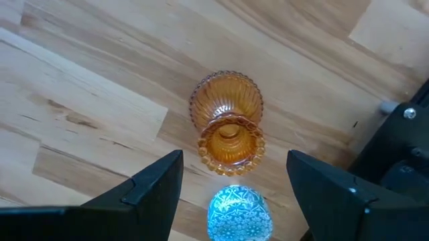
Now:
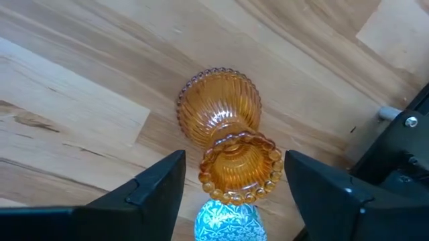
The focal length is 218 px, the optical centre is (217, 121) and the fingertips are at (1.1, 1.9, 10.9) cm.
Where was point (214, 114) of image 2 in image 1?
[218, 108]
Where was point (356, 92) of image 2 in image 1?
[356, 89]
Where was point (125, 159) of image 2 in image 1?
[149, 152]
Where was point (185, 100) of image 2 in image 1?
[195, 99]
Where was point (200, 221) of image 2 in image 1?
[212, 206]
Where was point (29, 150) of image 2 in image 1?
[75, 144]
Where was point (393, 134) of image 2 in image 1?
[392, 126]
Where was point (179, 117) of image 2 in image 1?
[191, 114]
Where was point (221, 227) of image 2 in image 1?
[229, 211]
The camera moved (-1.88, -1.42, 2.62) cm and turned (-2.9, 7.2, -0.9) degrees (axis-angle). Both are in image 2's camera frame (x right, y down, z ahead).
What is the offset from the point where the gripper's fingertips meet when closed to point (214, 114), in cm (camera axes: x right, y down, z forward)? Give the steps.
Same point in image 1: (218, 108)
Lens distortion: small
Corrected for the turn = (218, 108) rotated by (2.9, -7.2, 0.9) degrees = (191, 97)
Shift in x = 191 - 214 = -23 px
Pixels from centre = 191 - 217 = -26 px
Depth = (focal length · move right - pixels from centre · move ahead) / shift = (218 · (-1.88) - (-26) · 2.62) / (-23) = (-409.84 - (-68.12)) / (-23) = -341.72 / (-23) = 14.9 cm
Right of the camera = (x - centre x) · depth / focal length = (214 - 217) · 14.9 / 218 = -0.2 cm
Down from the camera = (y - centre y) · depth / focal length = (114 - 121) · 14.9 / 218 = -0.5 cm
From the fingertips = (right, down, depth) - fingertips = (-0.2, -0.5, 14.9) - (1.1, 1.9, 10.9) = (-1.3, -2.4, 4.0) cm
Between the fingers? no
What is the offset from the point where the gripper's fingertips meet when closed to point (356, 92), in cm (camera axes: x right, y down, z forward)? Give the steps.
Same point in image 1: (356, 89)
Lens distortion: small
Corrected for the turn = (356, 89) rotated by (2.9, -7.2, 0.9) degrees = (322, 82)
Shift in x = 322 - 356 = -34 px
Pixels from centre = 322 - 217 = 105 px
Depth = (focal length · move right - pixels from centre · move ahead) / shift = (218 · (-1.88) - 105 · 2.62) / (-34) = (-409.84 - 275.1) / (-34) = -684.94 / (-34) = 20.1 cm
Right of the camera = (x - centre x) · depth / focal length = (356 - 217) · 20.1 / 218 = 12.8 cm
Down from the camera = (y - centre y) · depth / focal length = (92 - 121) · 20.1 / 218 = -2.7 cm
From the fingertips = (right, down, depth) - fingertips = (12.8, -2.7, 20.1) - (1.1, 1.9, 10.9) = (11.7, -4.6, 9.2) cm
Between the fingers? no
